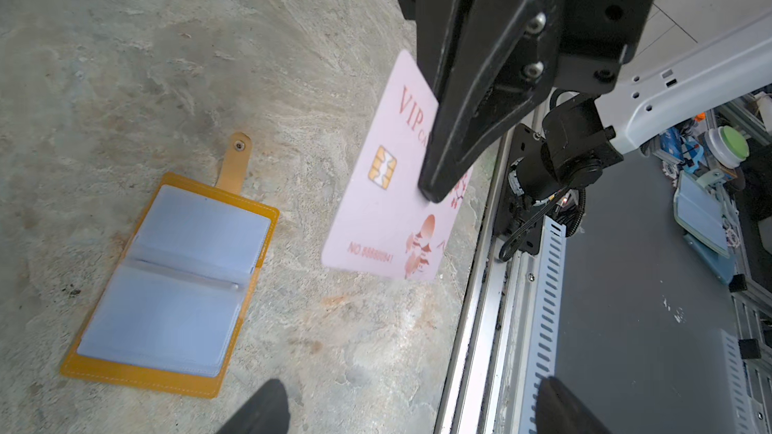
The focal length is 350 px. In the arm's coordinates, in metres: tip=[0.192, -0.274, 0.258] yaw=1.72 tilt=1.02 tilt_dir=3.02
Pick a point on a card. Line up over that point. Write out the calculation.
Card: pixel (388, 215)
Spot straight below the gripper: (286, 401)
Error right in the picture ~ -0.011 m, ignoring height (the point only appears right of the landing spot because of the viewpoint)
Error up in the picture ~ 0.044 m
Picture right, in the arm's axes = (cos(yaw), sin(yaw)) = (cos(1.72), sin(1.72)) = (-0.149, 0.989)
Picture up, in the arm's axes = (-sin(yaw), cos(yaw)) = (-0.989, -0.149)
Move = error right * picture right + error up * picture up = -0.011 * (-0.149, 0.989) + 0.044 * (-0.989, -0.149) = (-0.042, -0.017) m
Target = tip + move = (0.192, -0.274) + (-0.042, -0.017) = (0.150, -0.291) m
Distance to move = sqrt((-0.042)**2 + (-0.017)**2) = 0.045 m
Lined up already (within 0.02 m)? 0.045 >= 0.02, so no
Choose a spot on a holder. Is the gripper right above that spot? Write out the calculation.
Holder: pixel (183, 236)
Spot straight below the gripper: (286, 401)
Error right in the picture ~ -0.106 m
Error up in the picture ~ 0.118 m
Picture right, in the arm's axes = (cos(yaw), sin(yaw)) = (cos(1.72), sin(1.72)) = (-0.149, 0.989)
Picture up, in the arm's axes = (-sin(yaw), cos(yaw)) = (-0.989, -0.149)
Move = error right * picture right + error up * picture up = -0.106 * (-0.149, 0.989) + 0.118 * (-0.989, -0.149) = (-0.101, -0.122) m
Target = tip + move = (0.192, -0.274) + (-0.101, -0.122) = (0.091, -0.396) m
Distance to move = sqrt((-0.101)**2 + (-0.122)**2) = 0.158 m
Lined up (within 0.02 m)? 0.158 >= 0.02, so no
